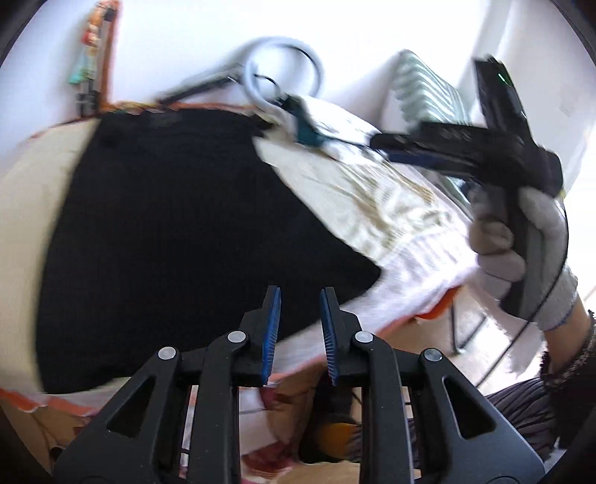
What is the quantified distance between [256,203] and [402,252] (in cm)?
19.6

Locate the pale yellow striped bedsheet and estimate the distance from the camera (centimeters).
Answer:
(373, 201), 33.7 centimeters

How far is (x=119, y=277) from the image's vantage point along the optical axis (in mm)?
143

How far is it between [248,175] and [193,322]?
0.654ft

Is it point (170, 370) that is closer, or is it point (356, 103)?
point (170, 370)

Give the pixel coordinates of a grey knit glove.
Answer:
(551, 237)

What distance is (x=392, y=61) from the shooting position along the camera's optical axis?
2.076 ft

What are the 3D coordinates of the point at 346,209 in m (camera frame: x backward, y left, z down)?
(-0.309, -0.065, -0.036)

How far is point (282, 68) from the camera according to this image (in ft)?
1.775

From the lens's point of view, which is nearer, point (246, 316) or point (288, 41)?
point (246, 316)

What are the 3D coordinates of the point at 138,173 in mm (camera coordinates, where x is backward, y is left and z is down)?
(-232, 204, -80)

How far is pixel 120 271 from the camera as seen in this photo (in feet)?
0.483

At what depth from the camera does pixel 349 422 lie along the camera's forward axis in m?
0.328

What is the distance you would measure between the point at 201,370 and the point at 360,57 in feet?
2.870

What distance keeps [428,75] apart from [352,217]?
79.5 centimetres

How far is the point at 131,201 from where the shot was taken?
19.9 centimetres

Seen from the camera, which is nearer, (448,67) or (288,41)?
(288,41)

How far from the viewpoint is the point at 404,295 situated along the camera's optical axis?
0.788 feet

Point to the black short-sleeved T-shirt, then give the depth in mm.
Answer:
(179, 231), 196 mm

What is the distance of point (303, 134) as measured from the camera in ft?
1.305
